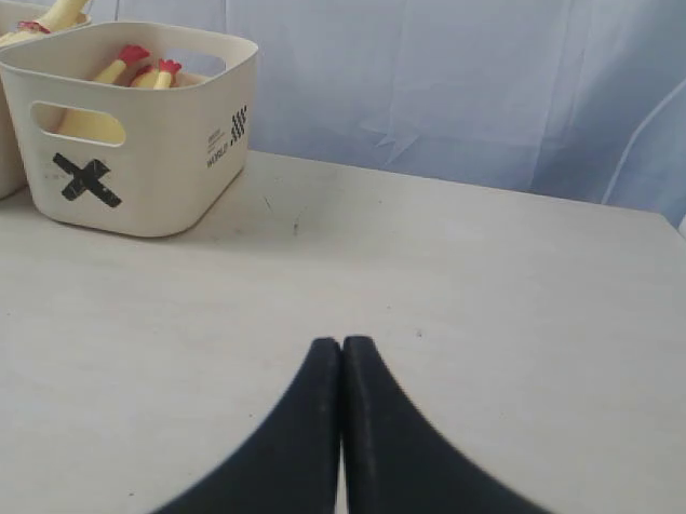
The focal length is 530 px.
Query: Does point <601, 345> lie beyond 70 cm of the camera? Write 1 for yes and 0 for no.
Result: 0
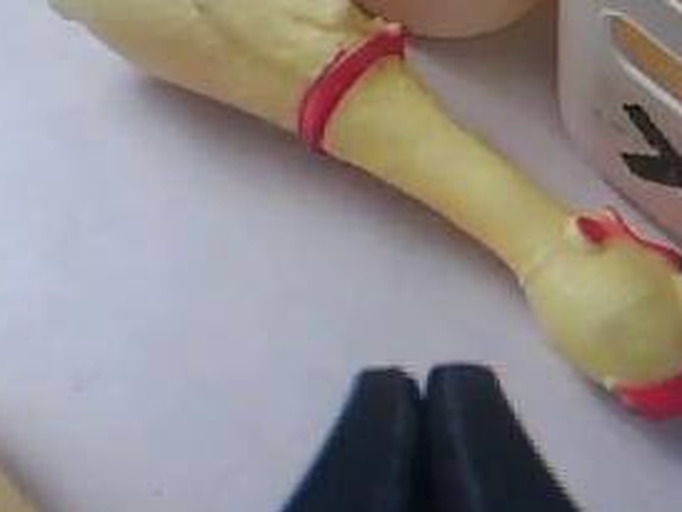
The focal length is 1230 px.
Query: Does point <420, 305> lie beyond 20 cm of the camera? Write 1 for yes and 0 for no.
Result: 1
